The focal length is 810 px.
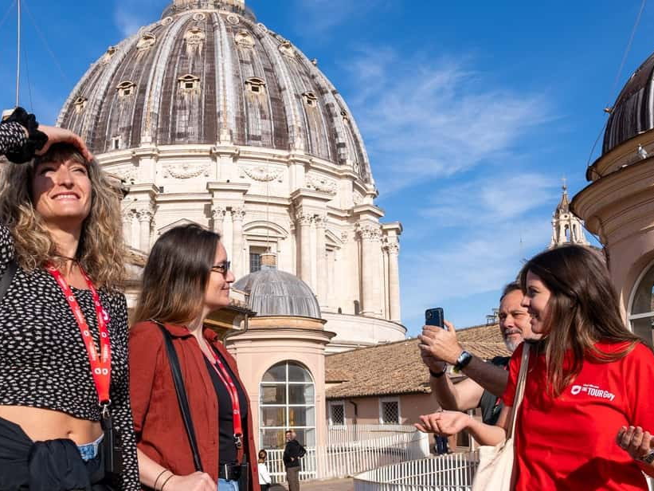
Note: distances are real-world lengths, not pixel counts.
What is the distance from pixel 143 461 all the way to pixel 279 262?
49682 millimetres

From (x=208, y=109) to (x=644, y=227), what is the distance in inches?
1953

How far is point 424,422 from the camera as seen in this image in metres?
2.89

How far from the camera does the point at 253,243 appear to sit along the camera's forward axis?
171ft

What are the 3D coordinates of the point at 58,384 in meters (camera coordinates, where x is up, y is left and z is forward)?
(-0.41, 0.79, 2.40)

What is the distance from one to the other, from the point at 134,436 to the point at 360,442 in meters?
19.8

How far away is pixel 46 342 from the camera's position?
239 centimetres

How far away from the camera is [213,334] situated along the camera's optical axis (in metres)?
3.42

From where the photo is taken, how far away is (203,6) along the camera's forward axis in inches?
2705

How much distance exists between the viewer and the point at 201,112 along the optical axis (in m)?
56.0

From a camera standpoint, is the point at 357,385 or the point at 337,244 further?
the point at 337,244

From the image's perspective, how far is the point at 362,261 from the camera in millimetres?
55591

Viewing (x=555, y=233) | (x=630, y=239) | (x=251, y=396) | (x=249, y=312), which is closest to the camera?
(x=630, y=239)

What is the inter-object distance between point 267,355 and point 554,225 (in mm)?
39140

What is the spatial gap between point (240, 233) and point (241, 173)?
4.84 m

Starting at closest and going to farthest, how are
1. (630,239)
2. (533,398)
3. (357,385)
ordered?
1. (533,398)
2. (630,239)
3. (357,385)

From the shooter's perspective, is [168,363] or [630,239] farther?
[630,239]

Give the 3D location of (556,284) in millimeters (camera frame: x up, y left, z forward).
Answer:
(-138, -800, 2818)

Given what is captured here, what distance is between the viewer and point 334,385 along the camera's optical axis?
1363 inches

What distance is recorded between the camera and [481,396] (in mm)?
4509

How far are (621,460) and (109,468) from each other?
5.24 feet

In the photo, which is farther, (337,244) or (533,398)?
(337,244)

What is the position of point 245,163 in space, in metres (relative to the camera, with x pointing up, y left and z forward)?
(5.42, 5.39, 53.95)
